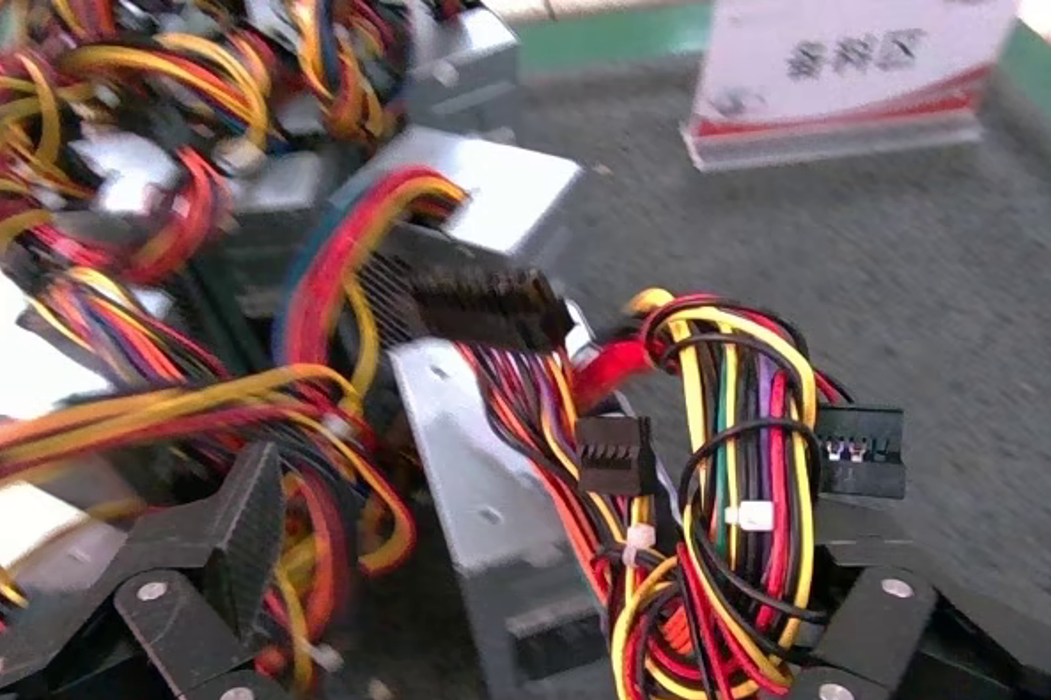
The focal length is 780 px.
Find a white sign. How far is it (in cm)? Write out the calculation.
Position in the image: (823, 66)
Edge pixels: (700, 80), (984, 80)
Span in the image = 984 − 700 = 284 px
Real span ≈ 19.4 cm
Depth = focal length × real span / span in the image = 780 × 19.4 / 284 = 53.3 cm
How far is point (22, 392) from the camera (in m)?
0.269
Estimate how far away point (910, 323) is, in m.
0.434
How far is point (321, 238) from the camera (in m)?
0.287
